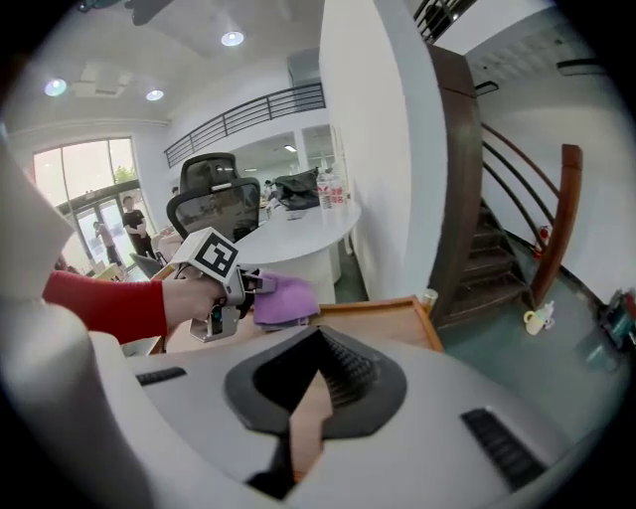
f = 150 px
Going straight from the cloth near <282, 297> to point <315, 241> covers nineteen centimetres.
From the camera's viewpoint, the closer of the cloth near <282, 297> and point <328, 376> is point <328, 376>.
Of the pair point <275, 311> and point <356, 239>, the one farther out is point <356, 239>.
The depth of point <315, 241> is forty-three centimetres.
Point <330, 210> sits seventy-six centimetres from the camera.
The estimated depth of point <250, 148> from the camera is three hundred eighty-five centimetres.
